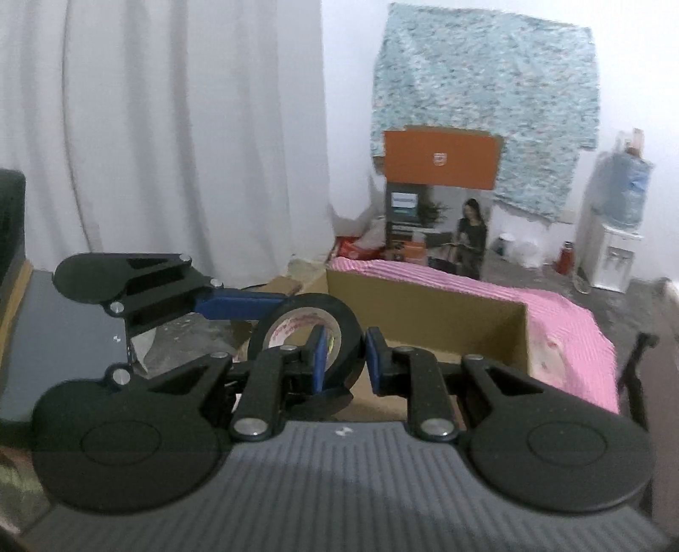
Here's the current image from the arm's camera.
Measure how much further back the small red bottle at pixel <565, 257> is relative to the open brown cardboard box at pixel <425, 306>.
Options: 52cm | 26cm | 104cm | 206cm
104cm
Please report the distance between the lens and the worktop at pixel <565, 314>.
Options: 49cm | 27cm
49cm
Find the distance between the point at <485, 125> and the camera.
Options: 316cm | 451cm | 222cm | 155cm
155cm
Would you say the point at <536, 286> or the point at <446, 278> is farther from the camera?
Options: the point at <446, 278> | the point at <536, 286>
the point at <536, 286>
